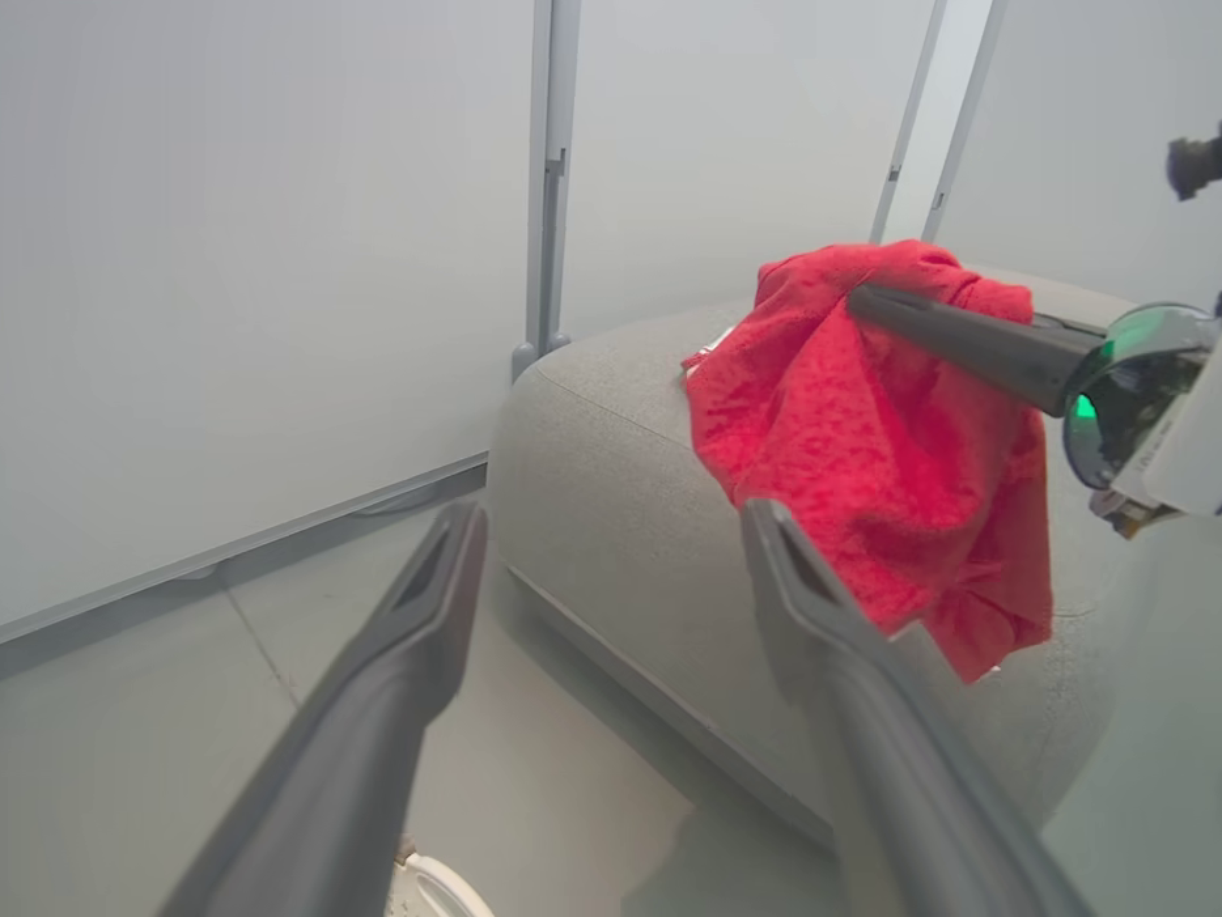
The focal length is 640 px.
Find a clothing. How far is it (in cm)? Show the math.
Location: (848, 428)
Edge pixels: (718, 481), (1043, 451)
Apparent size = sqrt((1043 - 718)**2 + (481 - 451)**2) = 326 px
Real size ~ 11.4 cm
Depth = focal length * real size / apparent size = 640 * 11.4 / 326 = 22.4 cm
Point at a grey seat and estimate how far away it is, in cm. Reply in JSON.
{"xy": [615, 526], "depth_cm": 53.8}
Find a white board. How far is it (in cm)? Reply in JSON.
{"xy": [156, 182], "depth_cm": 53.9}
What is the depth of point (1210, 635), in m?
0.837
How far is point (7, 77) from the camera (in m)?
0.440
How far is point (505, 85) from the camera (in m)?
0.746
